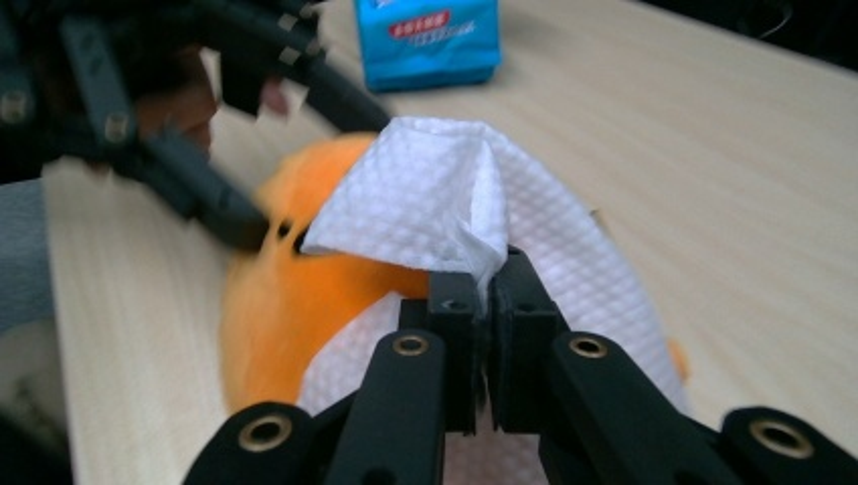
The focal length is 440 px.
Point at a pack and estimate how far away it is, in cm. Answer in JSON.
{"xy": [425, 41], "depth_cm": 34.1}
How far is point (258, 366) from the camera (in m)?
0.107
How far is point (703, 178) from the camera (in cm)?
28.6
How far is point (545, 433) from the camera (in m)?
0.073
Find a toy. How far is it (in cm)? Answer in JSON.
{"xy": [306, 304], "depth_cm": 10.1}
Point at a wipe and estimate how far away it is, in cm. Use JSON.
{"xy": [446, 203], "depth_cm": 9.3}
